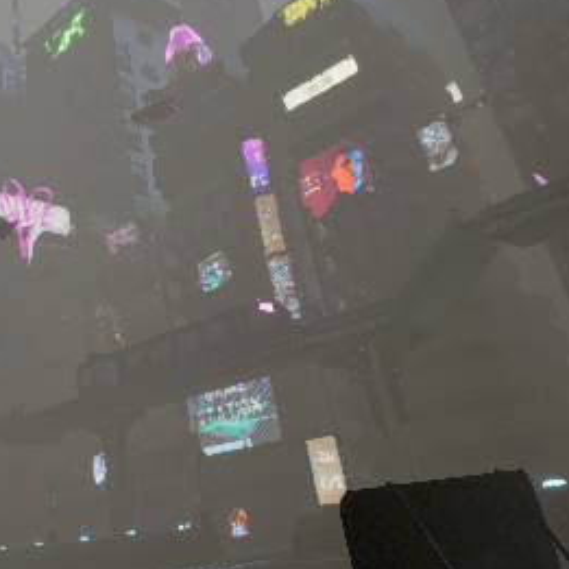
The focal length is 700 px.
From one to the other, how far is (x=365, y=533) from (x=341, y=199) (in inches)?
1779

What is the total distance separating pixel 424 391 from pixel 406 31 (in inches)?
1402

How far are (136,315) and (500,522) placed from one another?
66.1 m

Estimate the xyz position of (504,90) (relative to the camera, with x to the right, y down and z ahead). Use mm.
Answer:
(14841, -13884, 50922)

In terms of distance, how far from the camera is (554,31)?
50685 millimetres

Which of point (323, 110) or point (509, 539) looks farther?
point (323, 110)

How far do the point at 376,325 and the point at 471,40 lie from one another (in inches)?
901

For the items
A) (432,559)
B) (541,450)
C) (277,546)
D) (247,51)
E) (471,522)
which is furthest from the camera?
(247,51)

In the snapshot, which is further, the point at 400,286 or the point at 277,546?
the point at 277,546

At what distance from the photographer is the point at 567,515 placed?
1522 inches

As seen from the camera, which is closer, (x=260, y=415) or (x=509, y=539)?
(x=509, y=539)

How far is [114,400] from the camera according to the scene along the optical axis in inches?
2295

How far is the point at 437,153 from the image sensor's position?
207ft

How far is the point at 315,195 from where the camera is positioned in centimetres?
5854

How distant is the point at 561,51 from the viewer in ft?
166

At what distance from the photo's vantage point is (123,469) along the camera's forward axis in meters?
61.5

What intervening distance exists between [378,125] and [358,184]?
637 cm

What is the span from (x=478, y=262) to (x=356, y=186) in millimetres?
13536

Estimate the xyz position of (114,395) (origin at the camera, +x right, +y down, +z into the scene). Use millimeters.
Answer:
(-14021, 8569, 58023)

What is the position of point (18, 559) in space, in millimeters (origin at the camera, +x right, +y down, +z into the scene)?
(-23439, 23110, 63526)

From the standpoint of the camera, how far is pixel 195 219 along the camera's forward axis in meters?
66.8

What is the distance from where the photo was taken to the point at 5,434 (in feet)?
203

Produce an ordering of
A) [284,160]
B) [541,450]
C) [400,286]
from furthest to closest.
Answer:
[284,160]
[541,450]
[400,286]
